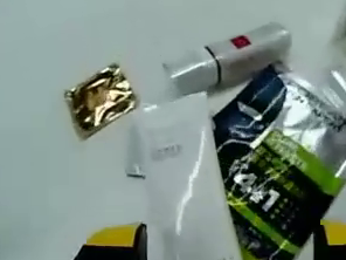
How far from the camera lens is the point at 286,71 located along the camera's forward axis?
0.695ft

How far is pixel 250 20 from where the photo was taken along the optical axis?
0.255 m

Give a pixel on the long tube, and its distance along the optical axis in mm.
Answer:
(197, 224), 138 mm

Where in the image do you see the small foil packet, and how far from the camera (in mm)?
(102, 100), 224 mm

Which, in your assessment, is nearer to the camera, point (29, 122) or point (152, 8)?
point (29, 122)

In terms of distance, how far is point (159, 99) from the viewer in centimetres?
21.6

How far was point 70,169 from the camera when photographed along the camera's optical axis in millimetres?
197

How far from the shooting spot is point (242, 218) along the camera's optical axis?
0.157m

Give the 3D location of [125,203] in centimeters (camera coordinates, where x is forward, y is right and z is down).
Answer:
(17.8, -3.7, 5.4)

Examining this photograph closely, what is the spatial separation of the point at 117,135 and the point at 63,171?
58 mm

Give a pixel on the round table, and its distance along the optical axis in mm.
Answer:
(47,6), 338 mm

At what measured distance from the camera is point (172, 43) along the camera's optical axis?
0.249 metres

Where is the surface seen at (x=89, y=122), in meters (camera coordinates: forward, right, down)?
(0.215, -0.076, -0.006)

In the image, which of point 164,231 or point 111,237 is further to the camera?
point 164,231

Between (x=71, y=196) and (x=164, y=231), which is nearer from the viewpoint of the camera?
(x=164, y=231)

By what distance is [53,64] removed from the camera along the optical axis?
261 millimetres

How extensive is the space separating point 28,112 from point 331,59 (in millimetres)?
328

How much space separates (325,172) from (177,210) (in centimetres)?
11.5

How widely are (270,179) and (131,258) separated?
120 millimetres

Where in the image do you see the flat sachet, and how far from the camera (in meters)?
(281, 171), 0.167 meters

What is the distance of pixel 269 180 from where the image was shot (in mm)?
166
